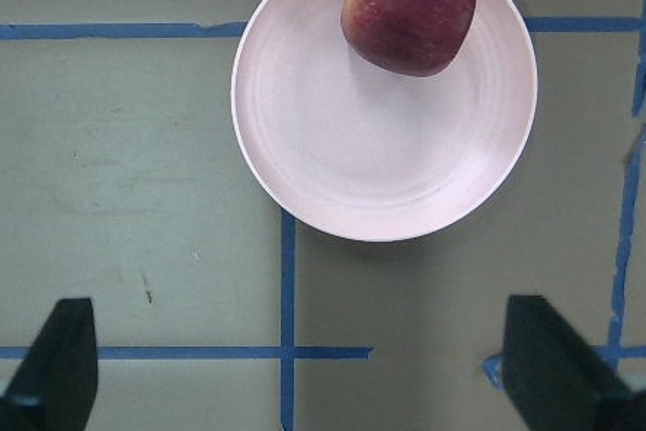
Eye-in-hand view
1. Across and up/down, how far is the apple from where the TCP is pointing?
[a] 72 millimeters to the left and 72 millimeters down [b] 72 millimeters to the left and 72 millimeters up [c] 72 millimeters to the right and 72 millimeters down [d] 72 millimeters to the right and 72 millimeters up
d
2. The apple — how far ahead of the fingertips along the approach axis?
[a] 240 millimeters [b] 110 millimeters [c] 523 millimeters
a
